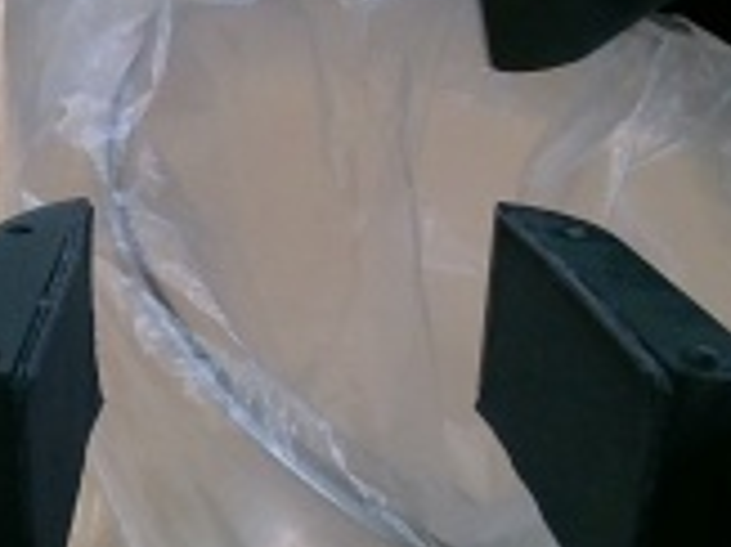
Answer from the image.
Query: How much is the distance from pixel x=616, y=477 to pixel x=692, y=392? Measure in centimeters.
Result: 1.1
Query: For this image, is pixel x=692, y=392 less than 4 centimetres away from the camera? Write 1 for yes and 0 for no.
Result: 0
Query: Pixel x=697, y=473 from pixel x=692, y=419, distance? Measure in centimeters.
Result: 0.4
